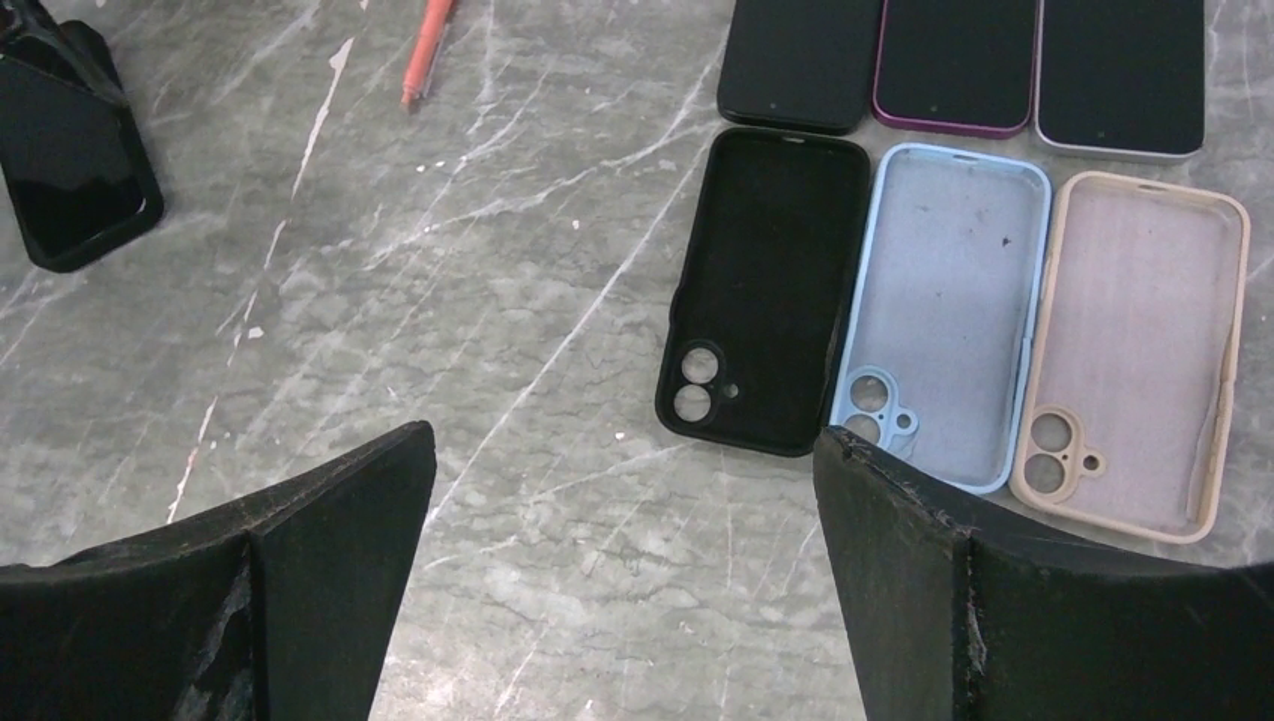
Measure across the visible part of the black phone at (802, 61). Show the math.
True size ≈ 7.2 cm
Opposite edges: (726, 52), (871, 69)
Apparent size = √((871 - 726)² + (69 - 52)²) = 146 px
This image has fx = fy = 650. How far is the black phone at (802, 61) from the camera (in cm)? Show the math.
Depth = focal length × true size / apparent size = 650 × 7.2 / 146 = 32.1 cm
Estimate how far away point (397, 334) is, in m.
0.328
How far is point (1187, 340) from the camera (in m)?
0.276
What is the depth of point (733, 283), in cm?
30.4
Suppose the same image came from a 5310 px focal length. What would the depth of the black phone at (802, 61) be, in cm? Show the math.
Depth = focal length × true size / apparent size = 5310 × 7.2 / 146 = 261.9 cm
